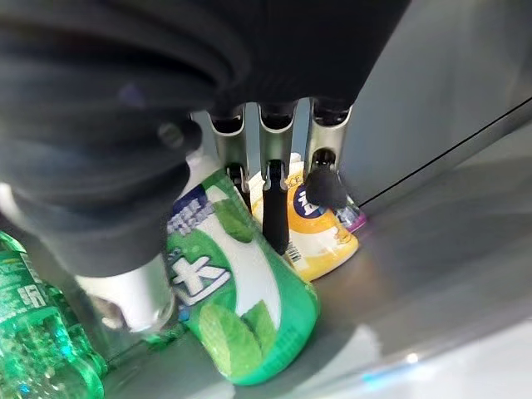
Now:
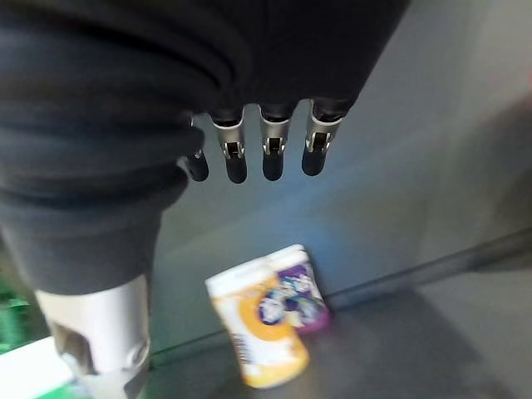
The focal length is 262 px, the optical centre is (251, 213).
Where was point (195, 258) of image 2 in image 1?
hidden
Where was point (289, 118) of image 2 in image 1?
on the gripper
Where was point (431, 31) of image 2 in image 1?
out of view
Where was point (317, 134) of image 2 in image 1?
on the gripper
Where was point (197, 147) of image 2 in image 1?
on the gripper
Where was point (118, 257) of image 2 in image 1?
on the gripper
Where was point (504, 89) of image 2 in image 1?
out of view
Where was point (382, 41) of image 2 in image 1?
on the gripper
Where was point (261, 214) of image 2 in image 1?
hidden
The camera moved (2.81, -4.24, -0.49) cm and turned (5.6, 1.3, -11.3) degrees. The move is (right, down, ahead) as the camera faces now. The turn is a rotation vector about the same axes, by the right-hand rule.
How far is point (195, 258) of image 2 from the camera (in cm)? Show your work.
In image 1: hidden, so can't triangulate
Depth: about 39.7 cm
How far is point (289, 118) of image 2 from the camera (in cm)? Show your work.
In image 1: it moves with the camera, so can't triangulate
Depth: about 12.5 cm
